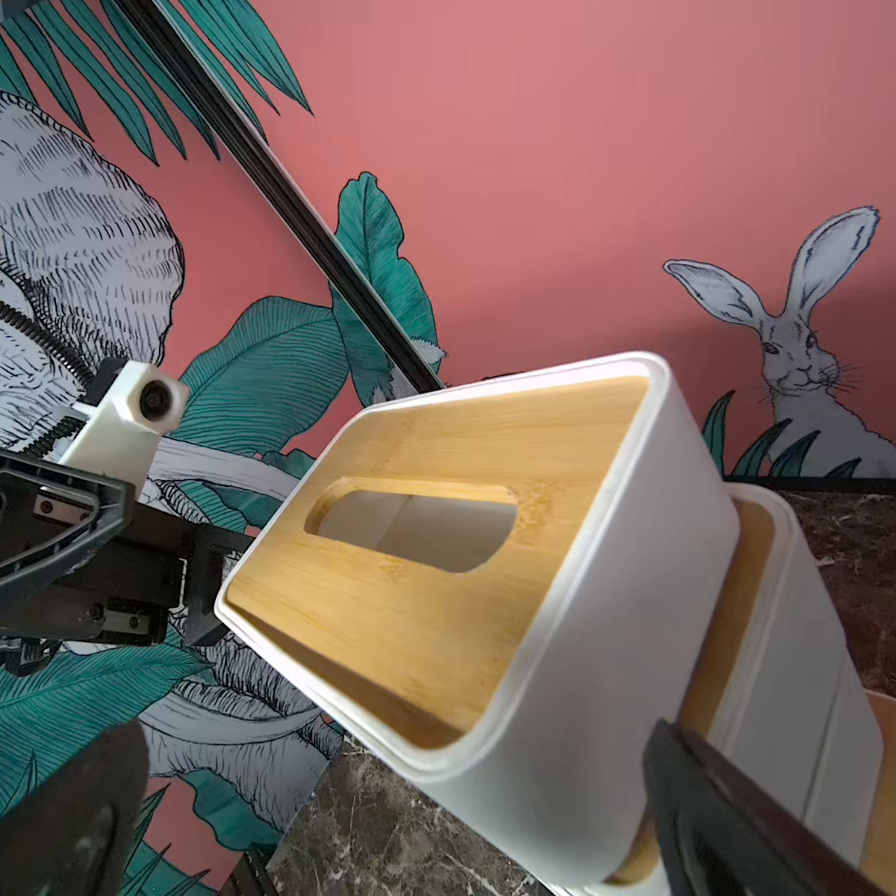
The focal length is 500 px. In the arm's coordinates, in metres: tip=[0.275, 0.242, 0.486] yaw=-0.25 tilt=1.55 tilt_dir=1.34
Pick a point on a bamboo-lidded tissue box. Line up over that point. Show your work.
Bamboo-lidded tissue box: pixel (478, 580)
Going straight down, the gripper lands at: (441, 792)
Gap right in the picture ≈ 0.019 m
Gap up in the picture ≈ 0.042 m
Picture right, in the arm's axes = (cos(yaw), sin(yaw)) = (cos(-0.25), sin(-0.25)) = (0.969, -0.247)
Picture up, in the arm's axes = (-sin(yaw), cos(yaw)) = (0.247, 0.969)
Move = gap right · picture right + gap up · picture up = 0.019 · (0.969, -0.247) + 0.042 · (0.247, 0.969) = (0.029, 0.036) m
Target = tip + move = (0.275, 0.242) + (0.029, 0.036) = (0.304, 0.278) m
Length of the move = √(0.029² + 0.036²) = 0.046 m
Lined up before the move (within 0.02 m)? 0.046 ≥ 0.02, so no
